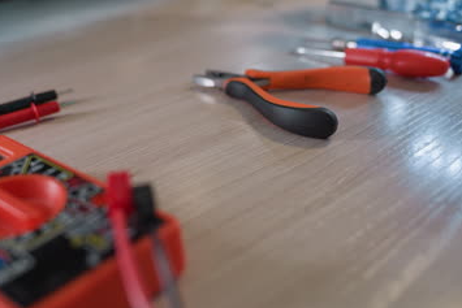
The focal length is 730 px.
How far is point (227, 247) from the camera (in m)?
0.33
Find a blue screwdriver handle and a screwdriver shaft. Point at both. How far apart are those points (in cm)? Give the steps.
Blue screwdriver handle: at (453, 56), depth ≈ 47.6 cm
Screwdriver shaft: at (319, 52), depth ≈ 52.7 cm
Offset in the image plane ≈ 7.9 cm
Depth offset = 52.7 - 47.6 = 5.1 cm
Total distance = √(offset in the image plane² + depth offset²) = √(7.9² + 5.1²) = 9.4 cm
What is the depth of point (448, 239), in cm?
33.1
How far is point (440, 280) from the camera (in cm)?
31.3
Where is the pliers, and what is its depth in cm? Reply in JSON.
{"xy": [296, 81], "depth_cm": 46.2}
